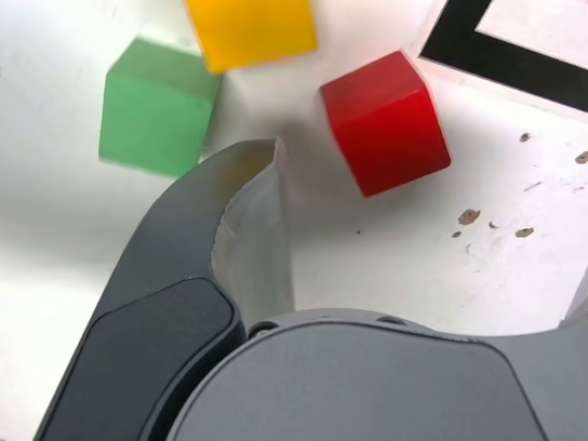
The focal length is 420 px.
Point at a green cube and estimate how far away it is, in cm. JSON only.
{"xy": [160, 89], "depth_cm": 15.4}
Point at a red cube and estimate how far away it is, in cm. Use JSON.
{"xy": [379, 106], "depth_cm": 15.8}
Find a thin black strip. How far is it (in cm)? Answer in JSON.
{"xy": [456, 45], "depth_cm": 18.5}
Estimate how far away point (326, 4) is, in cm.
17.4
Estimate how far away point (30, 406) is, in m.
0.370
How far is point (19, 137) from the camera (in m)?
0.210
